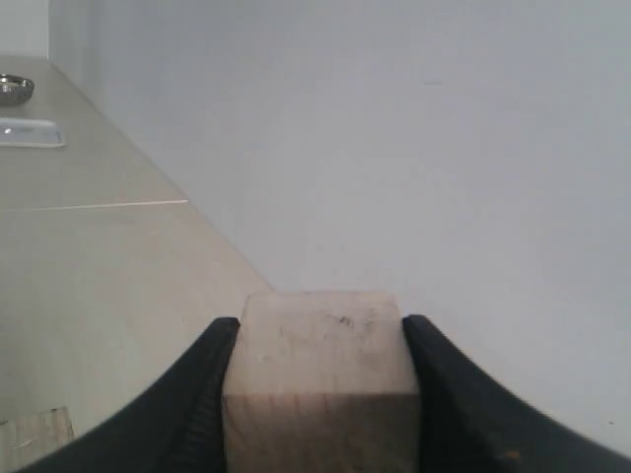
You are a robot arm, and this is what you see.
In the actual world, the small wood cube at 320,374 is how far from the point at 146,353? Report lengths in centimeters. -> 52.3 cm.
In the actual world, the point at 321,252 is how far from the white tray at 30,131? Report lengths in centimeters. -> 86.5 cm.
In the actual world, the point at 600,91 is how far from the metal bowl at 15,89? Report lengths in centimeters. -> 135.4 cm.
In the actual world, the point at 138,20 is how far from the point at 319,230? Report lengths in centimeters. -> 74.0 cm.
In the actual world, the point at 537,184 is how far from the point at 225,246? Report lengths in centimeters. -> 54.5 cm.
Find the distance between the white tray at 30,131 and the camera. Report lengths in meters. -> 1.126 m.
